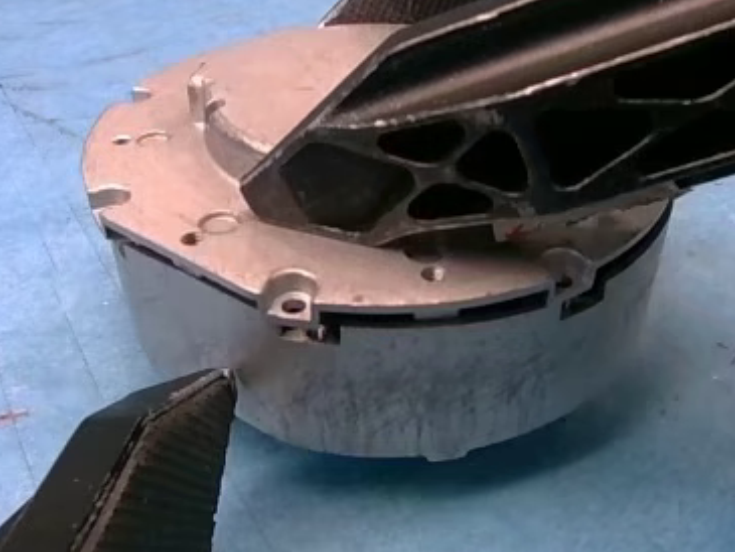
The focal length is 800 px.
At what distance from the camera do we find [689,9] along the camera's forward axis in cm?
7.8

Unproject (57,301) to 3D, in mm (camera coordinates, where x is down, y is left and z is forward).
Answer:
(5, 61, 162)

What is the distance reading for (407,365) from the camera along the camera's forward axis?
106 mm

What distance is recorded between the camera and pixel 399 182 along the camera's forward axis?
0.10 m

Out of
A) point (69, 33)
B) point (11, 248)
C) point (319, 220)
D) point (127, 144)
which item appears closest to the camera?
point (319, 220)

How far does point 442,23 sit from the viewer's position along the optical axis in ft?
0.28

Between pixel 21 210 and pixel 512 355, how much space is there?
0.13m

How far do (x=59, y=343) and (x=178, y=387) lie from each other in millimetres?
66

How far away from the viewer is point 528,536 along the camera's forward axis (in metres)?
0.12

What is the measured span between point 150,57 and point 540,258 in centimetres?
19.5

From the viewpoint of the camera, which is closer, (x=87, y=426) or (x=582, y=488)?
(x=87, y=426)

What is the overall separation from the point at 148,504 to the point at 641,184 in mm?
62

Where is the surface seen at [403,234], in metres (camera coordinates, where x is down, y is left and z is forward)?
(-0.005, -0.005, 0.105)

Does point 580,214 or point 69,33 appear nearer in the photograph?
point 580,214

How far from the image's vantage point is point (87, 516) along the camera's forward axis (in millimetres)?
70

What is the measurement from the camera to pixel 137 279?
4.72 inches

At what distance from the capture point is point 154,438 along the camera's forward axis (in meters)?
0.08

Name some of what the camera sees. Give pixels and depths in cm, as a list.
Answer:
- motor housing (381, 371): 10.7 cm
